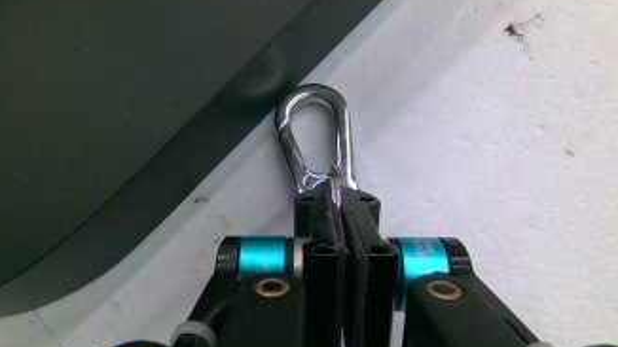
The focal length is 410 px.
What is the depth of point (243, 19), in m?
0.144
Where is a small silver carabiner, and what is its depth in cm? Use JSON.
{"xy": [311, 93], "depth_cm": 13.1}
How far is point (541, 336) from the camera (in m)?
0.109
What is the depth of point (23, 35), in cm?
15.2
